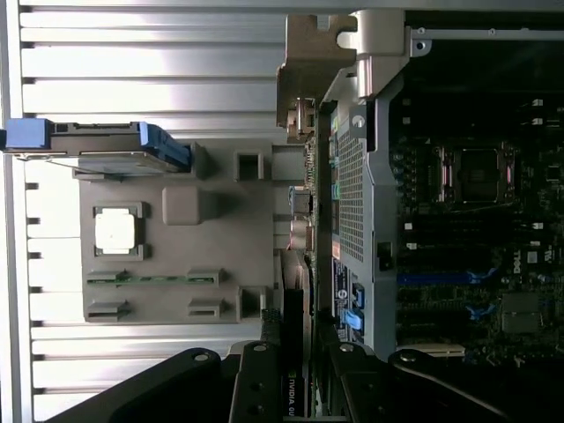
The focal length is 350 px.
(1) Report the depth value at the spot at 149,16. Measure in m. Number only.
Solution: 0.395
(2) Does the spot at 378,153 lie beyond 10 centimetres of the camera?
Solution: Yes
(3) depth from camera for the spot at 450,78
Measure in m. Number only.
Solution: 0.343
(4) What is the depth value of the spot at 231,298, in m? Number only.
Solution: 0.400
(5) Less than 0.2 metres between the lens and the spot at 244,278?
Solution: No
